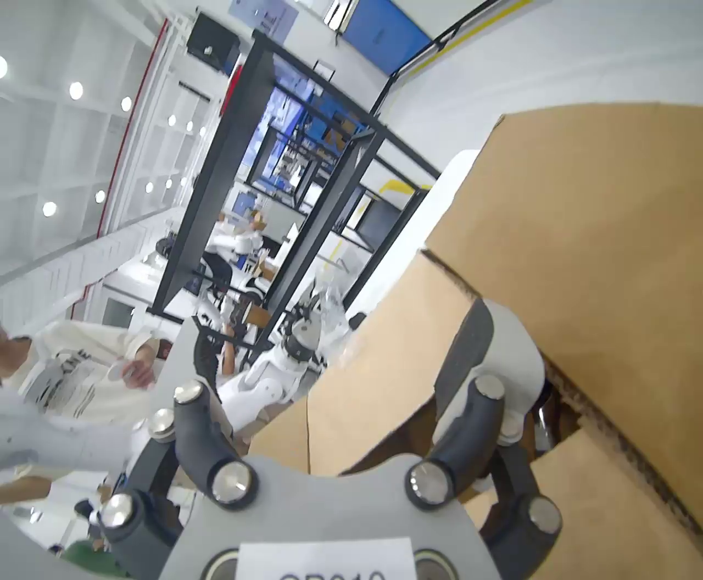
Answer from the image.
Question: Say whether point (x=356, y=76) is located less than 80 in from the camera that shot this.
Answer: nope

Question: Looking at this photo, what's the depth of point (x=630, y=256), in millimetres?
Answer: 108 mm

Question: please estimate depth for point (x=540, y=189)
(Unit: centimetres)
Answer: 16 cm

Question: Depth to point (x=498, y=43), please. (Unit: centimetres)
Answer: 175 cm

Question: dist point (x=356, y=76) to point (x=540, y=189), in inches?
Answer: 180 in

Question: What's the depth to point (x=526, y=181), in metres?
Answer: 0.17 m

